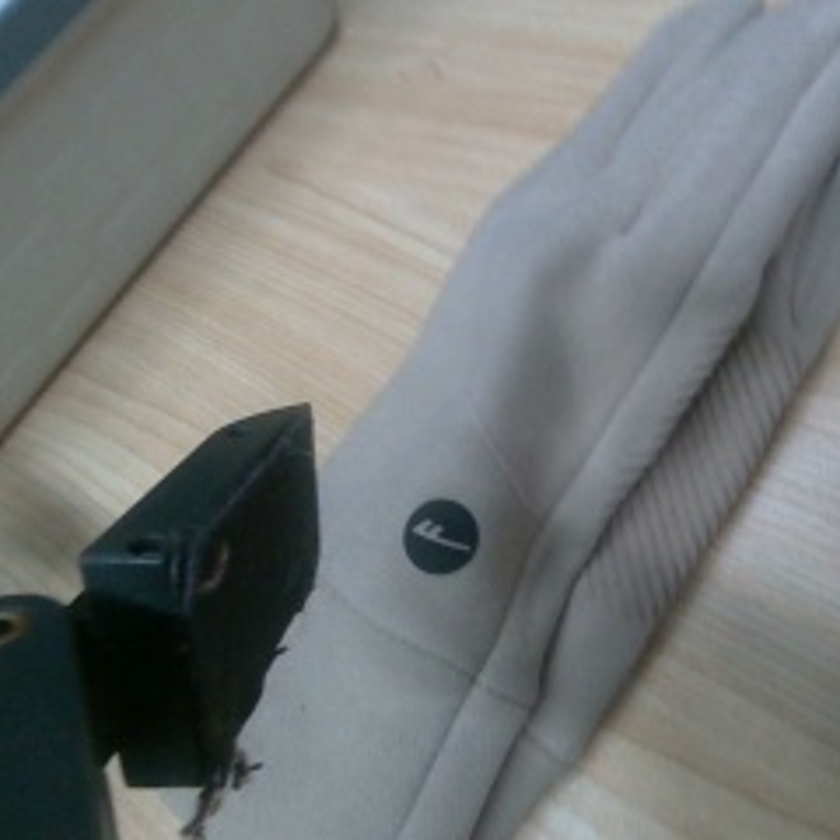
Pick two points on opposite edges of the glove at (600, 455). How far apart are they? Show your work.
True size ~ 8.6 cm
Opposite edges: (418, 341), (720, 531)
Size in pixels = sqrt((720 - 418)**2 + (531 - 341)**2) = 357 px
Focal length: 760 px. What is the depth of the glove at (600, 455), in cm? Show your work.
Distance = focal length * true size / size in pixels = 760 * 8.6 / 357 = 18.3 cm
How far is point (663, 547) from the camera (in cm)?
17.1
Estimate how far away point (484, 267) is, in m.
0.192
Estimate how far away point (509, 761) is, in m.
0.160
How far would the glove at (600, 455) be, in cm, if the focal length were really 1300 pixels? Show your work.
Distance = focal length * true size / size in pixels = 1300 * 8.6 / 357 = 31.3 cm
